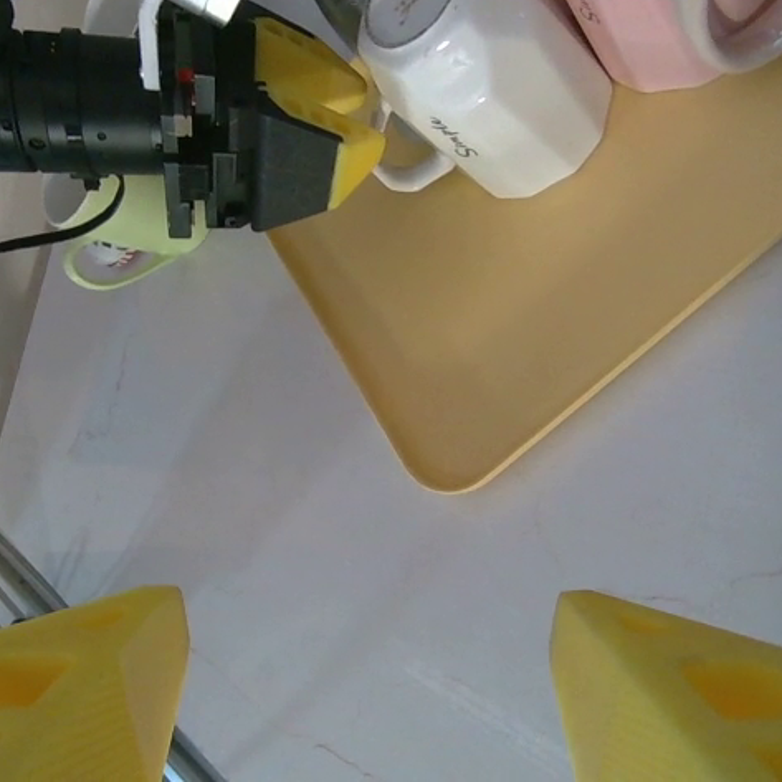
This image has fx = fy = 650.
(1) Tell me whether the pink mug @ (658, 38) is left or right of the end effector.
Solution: My answer: right.
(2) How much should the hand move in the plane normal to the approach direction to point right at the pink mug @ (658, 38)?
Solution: It's 11.7cm right and 8.0cm up.
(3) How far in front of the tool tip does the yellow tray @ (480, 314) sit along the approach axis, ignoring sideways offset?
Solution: 25.2cm.
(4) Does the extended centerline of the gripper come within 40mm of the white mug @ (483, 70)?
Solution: no
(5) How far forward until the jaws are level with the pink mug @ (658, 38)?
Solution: 22.7cm in the pointing direction.
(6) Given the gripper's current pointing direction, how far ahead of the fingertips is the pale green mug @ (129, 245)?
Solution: 40.4cm or so.
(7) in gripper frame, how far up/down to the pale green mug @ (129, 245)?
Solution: Shift 5.1cm down.
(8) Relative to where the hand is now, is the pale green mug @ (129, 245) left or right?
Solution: Left.
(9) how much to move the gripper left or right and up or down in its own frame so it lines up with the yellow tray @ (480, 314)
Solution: Move the gripper 5.9cm right and 4.8cm down.
